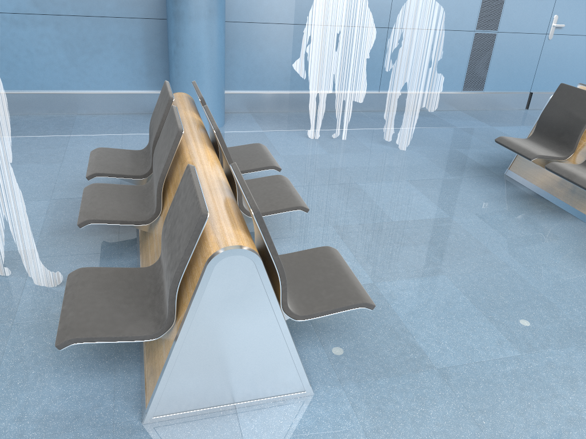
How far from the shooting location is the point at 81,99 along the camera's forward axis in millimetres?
5626

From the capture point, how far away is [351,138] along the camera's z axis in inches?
220

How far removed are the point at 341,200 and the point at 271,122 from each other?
216 centimetres

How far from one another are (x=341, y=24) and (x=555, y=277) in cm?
309

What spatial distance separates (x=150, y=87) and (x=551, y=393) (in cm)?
502

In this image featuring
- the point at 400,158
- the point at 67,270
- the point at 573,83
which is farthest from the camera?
the point at 573,83

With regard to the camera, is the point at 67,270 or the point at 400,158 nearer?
the point at 67,270

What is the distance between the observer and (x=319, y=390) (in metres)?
2.27

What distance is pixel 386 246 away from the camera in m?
3.49

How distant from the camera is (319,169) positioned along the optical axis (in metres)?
4.69

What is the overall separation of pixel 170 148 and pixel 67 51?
3.56m

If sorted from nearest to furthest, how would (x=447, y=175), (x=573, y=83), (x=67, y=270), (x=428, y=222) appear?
(x=67, y=270) → (x=428, y=222) → (x=447, y=175) → (x=573, y=83)

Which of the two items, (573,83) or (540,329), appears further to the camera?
(573,83)

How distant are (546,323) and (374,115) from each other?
4.15m

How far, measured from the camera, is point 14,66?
5322 mm

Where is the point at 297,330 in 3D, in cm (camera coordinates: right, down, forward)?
(3, 58, 263)

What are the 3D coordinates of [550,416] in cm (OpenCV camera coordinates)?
(113, 87, 223)

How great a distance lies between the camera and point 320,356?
247 centimetres

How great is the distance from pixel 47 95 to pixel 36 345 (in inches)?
155

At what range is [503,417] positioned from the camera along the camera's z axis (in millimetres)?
2208

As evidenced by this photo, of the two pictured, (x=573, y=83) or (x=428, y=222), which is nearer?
(x=428, y=222)

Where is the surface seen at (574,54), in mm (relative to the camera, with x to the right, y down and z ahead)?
(3973, -2340, 7168)

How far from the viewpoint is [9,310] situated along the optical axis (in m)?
2.62
